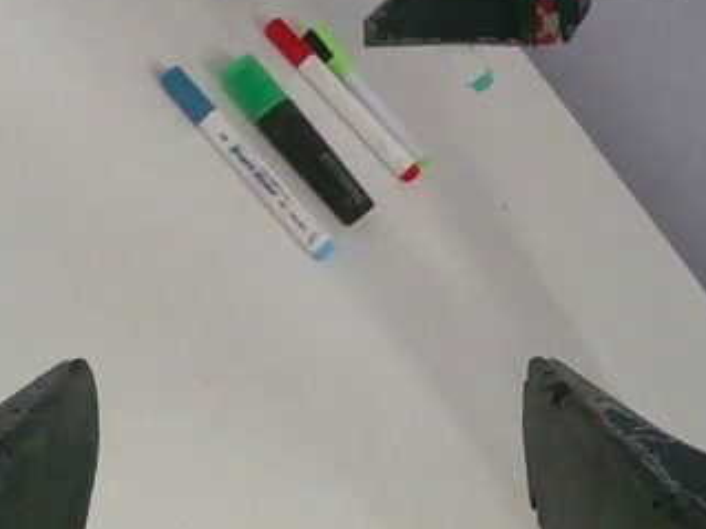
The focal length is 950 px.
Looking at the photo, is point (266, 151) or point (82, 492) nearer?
point (82, 492)

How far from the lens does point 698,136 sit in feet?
2.420

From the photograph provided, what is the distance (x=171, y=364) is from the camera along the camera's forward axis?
15.23 inches

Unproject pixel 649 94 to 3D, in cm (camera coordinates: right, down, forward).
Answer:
(23.1, -13.3, 74.9)

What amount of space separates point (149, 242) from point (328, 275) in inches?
3.83

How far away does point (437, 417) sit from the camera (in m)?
0.464

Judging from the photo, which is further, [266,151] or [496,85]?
[496,85]

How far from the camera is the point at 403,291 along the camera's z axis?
501mm

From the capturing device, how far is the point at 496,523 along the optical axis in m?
0.449

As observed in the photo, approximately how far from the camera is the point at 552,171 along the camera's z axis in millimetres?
667

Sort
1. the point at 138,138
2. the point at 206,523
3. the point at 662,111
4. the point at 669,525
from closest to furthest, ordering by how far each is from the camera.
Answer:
the point at 669,525 < the point at 206,523 < the point at 138,138 < the point at 662,111

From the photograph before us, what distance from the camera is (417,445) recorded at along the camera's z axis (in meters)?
0.446

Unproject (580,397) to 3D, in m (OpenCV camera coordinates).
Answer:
(0.029, 0.017, 0.124)

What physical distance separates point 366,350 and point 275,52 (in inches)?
7.62

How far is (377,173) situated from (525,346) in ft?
0.420

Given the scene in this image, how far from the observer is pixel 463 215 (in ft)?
1.872

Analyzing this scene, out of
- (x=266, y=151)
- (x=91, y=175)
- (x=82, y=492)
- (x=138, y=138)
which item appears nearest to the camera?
(x=82, y=492)

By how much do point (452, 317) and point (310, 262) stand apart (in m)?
0.091

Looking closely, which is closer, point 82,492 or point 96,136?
point 82,492

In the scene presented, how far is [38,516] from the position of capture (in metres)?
0.115

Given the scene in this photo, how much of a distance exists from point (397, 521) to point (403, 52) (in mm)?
336

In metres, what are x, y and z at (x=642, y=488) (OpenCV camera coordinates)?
(0.029, 0.022, 0.096)

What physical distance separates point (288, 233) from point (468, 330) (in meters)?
0.115
